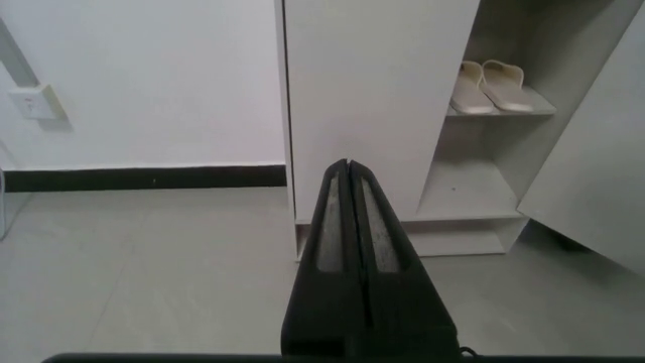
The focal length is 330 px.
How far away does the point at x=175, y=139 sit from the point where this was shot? That's 925mm.
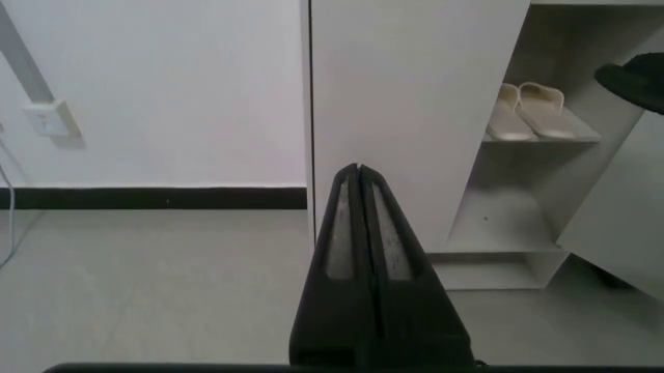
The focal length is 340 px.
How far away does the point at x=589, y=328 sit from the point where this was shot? That's 782mm.
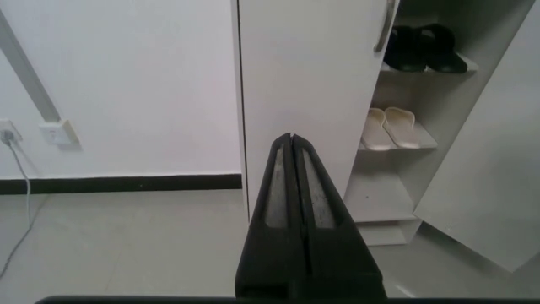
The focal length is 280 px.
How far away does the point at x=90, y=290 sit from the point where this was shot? That's 806mm.
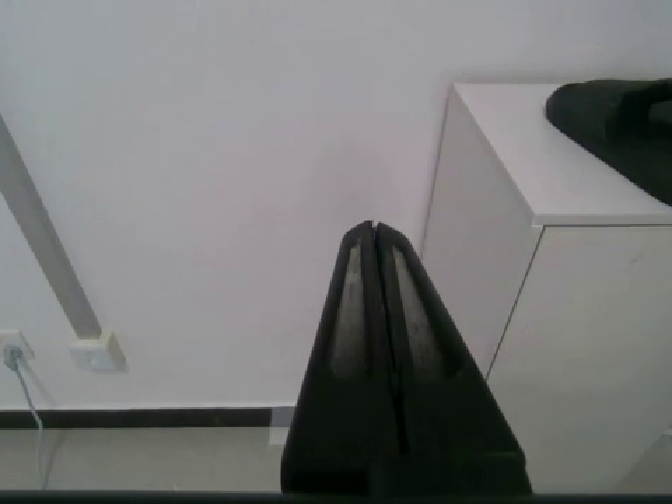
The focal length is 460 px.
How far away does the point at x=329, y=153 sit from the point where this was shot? That's 678mm.
